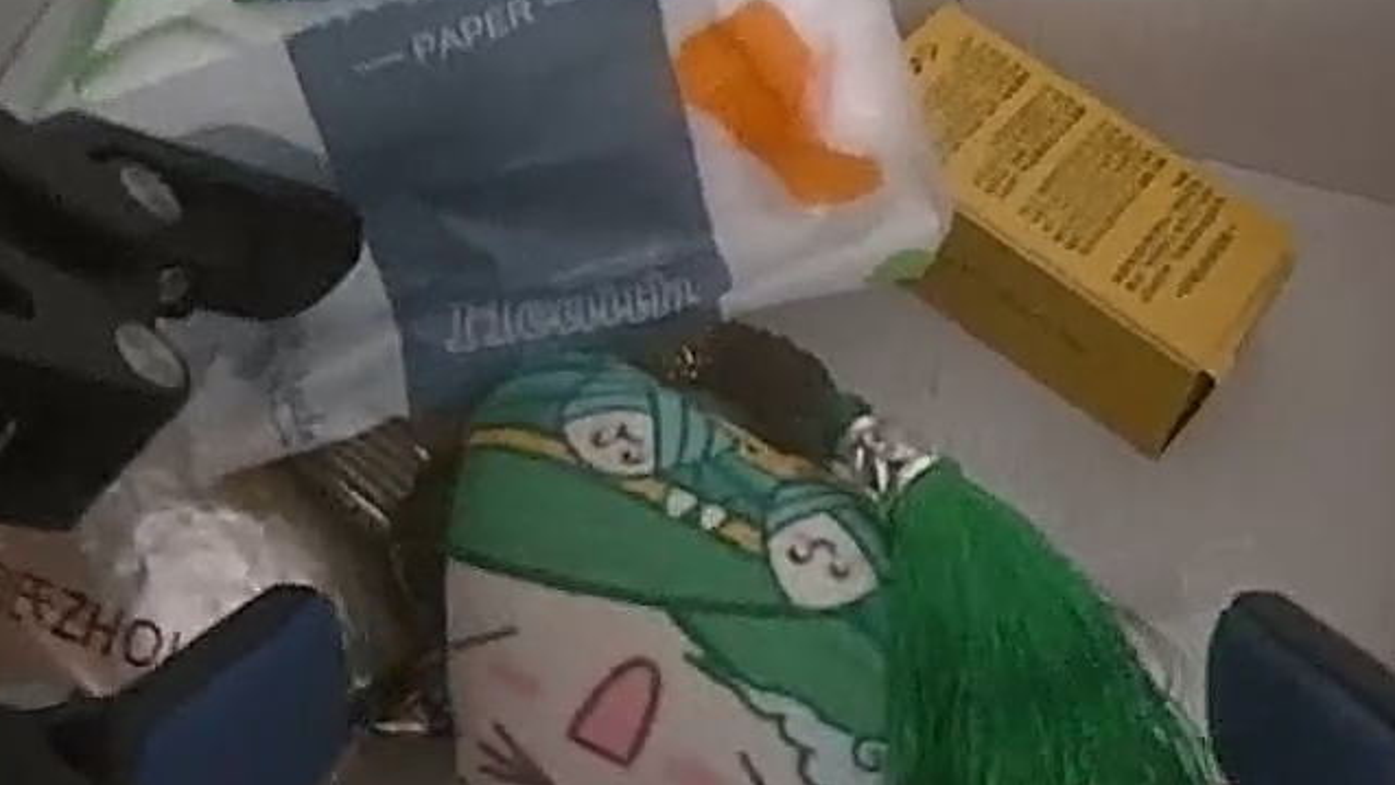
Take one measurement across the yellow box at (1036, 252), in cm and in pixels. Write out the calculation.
True span ≈ 4.1 cm
Endpoints: (979, 337), (1127, 120)
Apparent span = √((1127 - 979)² + (337 - 120)²) = 263 px
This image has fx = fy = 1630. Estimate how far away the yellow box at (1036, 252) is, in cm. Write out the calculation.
Depth = focal length · true span / apparent span = 1630 · 4.1 / 263 = 25.4 cm
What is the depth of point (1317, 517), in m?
0.249
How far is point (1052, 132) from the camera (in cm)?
24.8
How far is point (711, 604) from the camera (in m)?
0.167
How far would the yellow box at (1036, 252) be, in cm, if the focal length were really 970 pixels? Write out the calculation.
Depth = focal length · true span / apparent span = 970 · 4.1 / 263 = 15.1 cm
